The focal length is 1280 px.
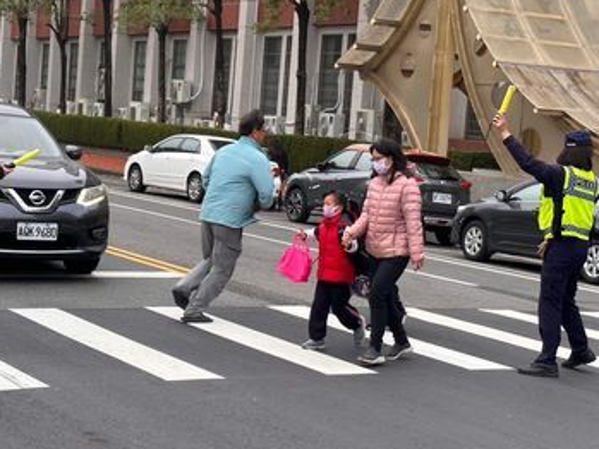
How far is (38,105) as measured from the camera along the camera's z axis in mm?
63472

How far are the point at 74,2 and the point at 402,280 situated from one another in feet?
153

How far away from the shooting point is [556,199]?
977 cm

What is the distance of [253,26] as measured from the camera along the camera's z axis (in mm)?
41239

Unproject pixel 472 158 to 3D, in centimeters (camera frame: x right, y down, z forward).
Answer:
(419, -160, 3088)

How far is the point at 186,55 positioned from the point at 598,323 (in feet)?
123

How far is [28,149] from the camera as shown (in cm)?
1379

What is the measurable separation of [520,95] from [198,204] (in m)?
7.21

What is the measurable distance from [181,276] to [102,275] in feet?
2.92

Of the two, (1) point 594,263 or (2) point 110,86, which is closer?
(1) point 594,263

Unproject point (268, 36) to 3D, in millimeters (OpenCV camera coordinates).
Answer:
(-1076, -6549, 44303)

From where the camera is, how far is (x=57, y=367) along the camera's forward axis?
8806 mm

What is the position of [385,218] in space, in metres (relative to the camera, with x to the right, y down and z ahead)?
(0.65, -0.05, 9.75)

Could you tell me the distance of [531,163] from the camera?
9549 millimetres

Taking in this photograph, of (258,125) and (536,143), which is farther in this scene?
(536,143)

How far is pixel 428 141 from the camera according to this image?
27.6 meters

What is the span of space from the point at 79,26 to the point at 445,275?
44.7m

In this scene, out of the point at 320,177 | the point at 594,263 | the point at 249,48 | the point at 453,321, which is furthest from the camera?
the point at 249,48

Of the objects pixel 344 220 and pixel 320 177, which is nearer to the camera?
pixel 344 220

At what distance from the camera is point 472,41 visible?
26.4 meters

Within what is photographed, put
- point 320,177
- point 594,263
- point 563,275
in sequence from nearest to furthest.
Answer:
point 563,275 → point 594,263 → point 320,177

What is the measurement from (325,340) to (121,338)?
1665mm

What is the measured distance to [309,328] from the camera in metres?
10.2
